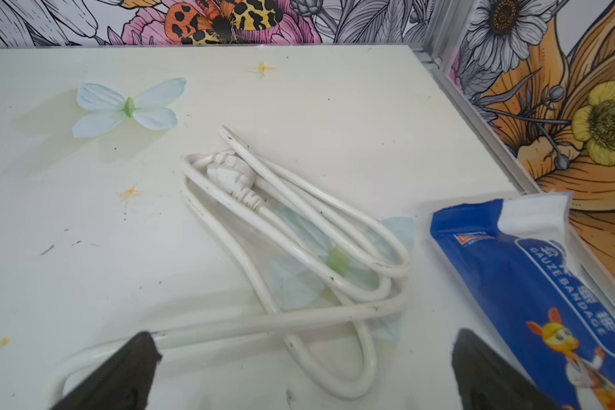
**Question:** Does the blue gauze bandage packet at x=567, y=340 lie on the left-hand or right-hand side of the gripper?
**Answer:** right

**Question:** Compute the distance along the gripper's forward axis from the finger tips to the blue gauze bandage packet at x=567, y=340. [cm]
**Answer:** 3.7cm

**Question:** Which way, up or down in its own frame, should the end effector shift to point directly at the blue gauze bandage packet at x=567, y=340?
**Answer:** down

